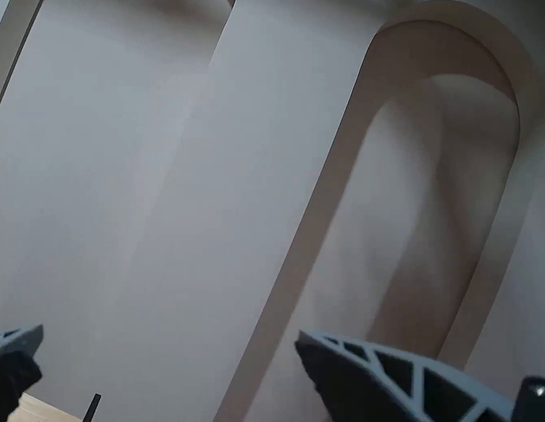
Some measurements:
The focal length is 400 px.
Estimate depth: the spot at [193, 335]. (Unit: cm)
133.4 centimeters
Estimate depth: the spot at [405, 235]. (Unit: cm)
166.5 centimeters
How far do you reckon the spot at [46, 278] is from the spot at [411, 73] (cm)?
169.9 centimeters
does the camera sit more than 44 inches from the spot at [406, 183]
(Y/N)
Y
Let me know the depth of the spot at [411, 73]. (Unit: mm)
1672 millimeters
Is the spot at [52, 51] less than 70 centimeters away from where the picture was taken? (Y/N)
N
